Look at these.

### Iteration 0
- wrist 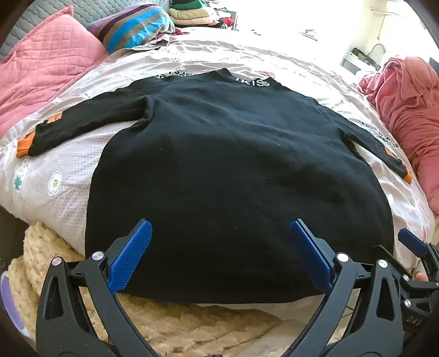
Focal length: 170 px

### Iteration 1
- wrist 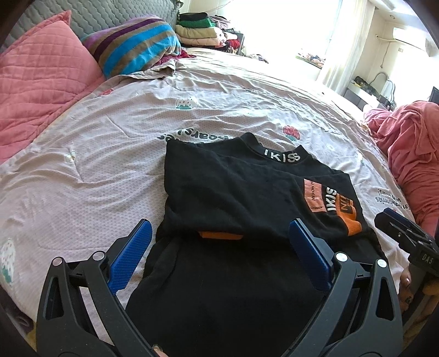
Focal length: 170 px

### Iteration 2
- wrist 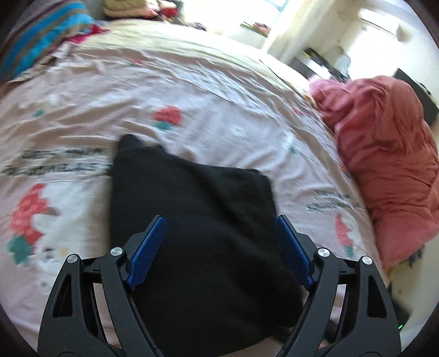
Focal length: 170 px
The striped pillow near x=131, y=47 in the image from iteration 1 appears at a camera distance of 452 mm.
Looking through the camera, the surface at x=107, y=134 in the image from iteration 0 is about 201 mm away.
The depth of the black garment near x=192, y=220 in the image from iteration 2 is 156 mm.
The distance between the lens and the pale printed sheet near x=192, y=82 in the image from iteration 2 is 390 mm.
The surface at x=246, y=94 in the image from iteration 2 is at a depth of 461 mm.
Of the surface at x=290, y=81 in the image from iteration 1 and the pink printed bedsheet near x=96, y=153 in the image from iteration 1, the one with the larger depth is the surface at x=290, y=81 in the image from iteration 1.
